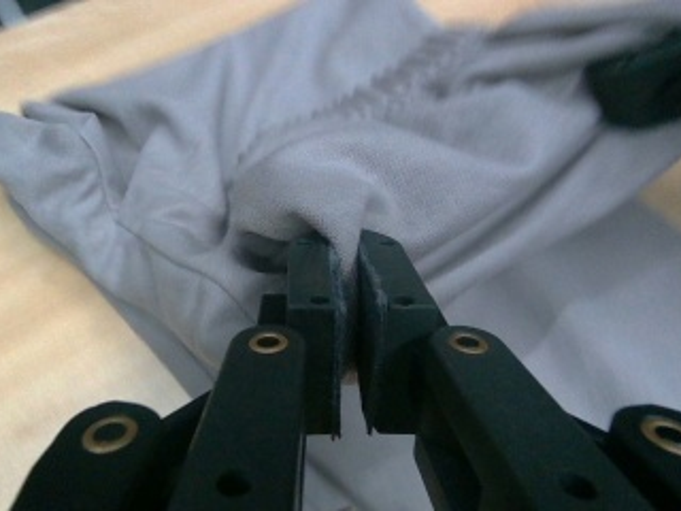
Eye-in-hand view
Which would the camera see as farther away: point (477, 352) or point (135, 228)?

point (135, 228)

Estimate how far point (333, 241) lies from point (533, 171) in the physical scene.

~7 cm

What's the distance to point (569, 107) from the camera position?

~15 cm

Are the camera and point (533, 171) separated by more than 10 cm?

yes

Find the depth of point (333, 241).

~11 cm

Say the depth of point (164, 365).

~16 cm

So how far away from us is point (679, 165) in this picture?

~22 cm

